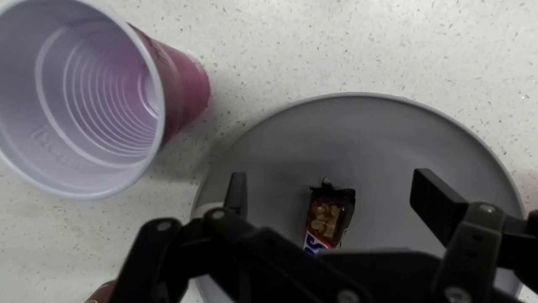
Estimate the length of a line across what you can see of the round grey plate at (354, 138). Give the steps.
True size ≈ 22.1 cm
Opposite edges: (216, 161), (512, 182)
Size in the image = √((512 - 216)² + (182 - 161)²) = 297 px
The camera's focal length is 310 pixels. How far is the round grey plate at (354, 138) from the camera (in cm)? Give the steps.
Distance = focal length · true size / size in the image = 310 · 22.1 / 297 = 23.1 cm
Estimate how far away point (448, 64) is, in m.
0.221
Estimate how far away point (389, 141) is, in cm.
23.6
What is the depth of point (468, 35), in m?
0.215
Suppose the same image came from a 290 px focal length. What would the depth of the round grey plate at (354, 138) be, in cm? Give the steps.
Distance = focal length · true size / size in the image = 290 · 22.1 / 297 = 21.6 cm
